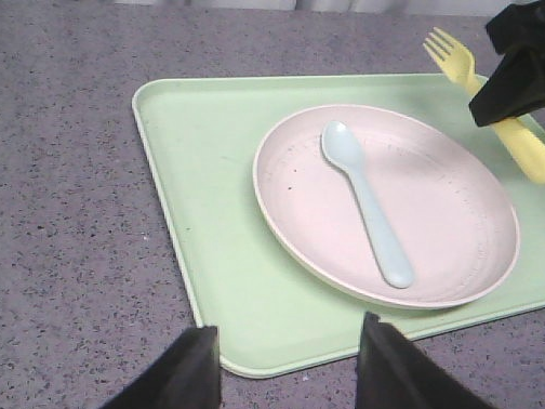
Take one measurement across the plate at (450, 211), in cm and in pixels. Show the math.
Real size ≈ 19.3 cm
Edges: (259, 145), (511, 270)
Size in the image = √((511 − 259)² + (270 − 145)²) = 281 px
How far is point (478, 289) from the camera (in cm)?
35.0
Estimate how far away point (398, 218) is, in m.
0.400
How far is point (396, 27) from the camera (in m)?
0.620
